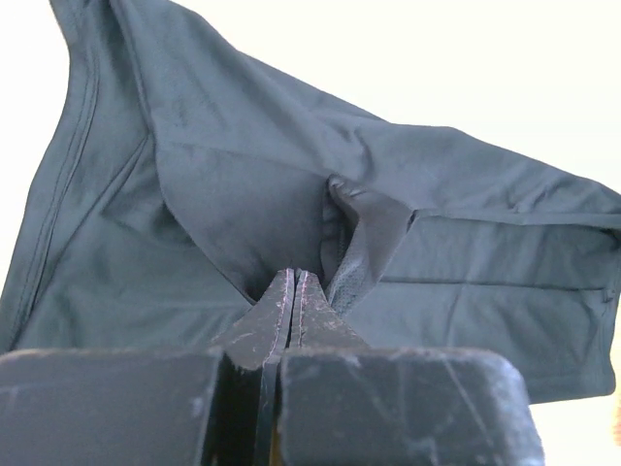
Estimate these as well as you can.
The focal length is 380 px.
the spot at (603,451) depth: 47.8cm
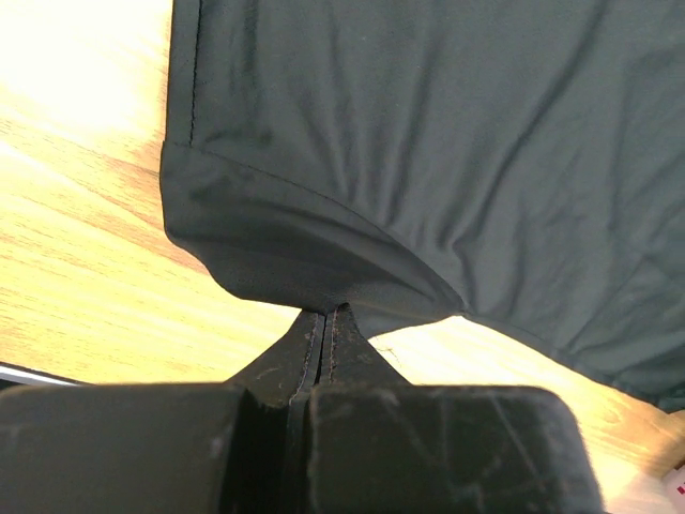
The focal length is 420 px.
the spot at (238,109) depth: 16.7cm
